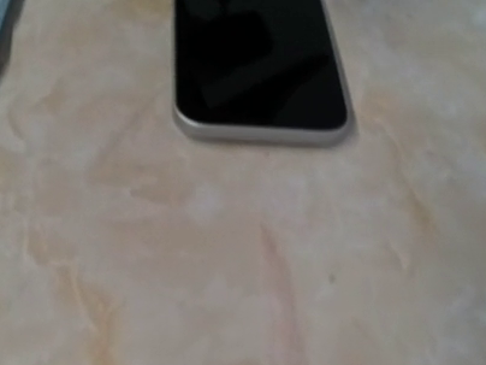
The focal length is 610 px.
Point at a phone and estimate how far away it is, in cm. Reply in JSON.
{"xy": [258, 71], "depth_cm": 25.2}
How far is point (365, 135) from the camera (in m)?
0.248
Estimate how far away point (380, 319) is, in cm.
20.6
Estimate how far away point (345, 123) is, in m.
0.240
